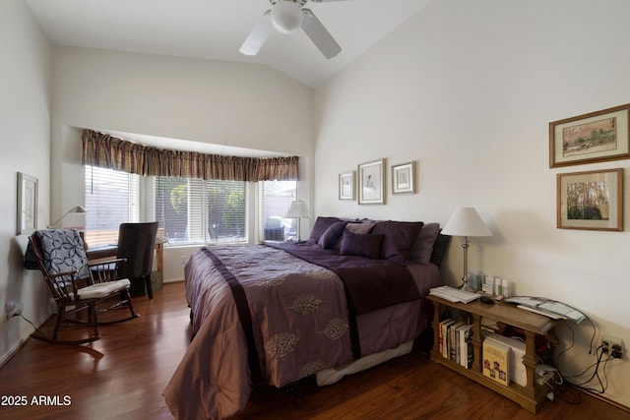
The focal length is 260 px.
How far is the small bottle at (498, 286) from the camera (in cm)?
202.1
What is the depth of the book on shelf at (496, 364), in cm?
167.0
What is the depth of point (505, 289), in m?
1.997
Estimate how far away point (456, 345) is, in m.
1.899
